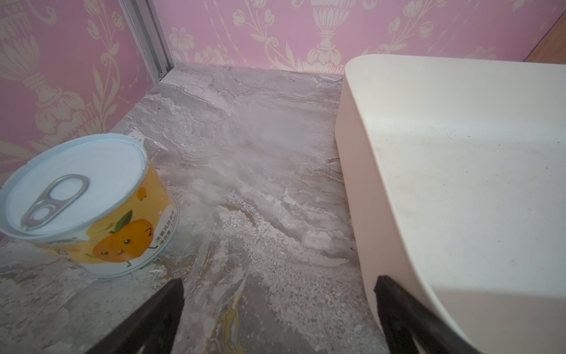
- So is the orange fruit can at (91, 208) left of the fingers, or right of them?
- Should be left.
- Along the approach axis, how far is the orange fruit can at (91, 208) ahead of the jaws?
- Close to 1.1 in.
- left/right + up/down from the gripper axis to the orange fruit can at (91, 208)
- The gripper should go 4.1 in left and 0.9 in up.
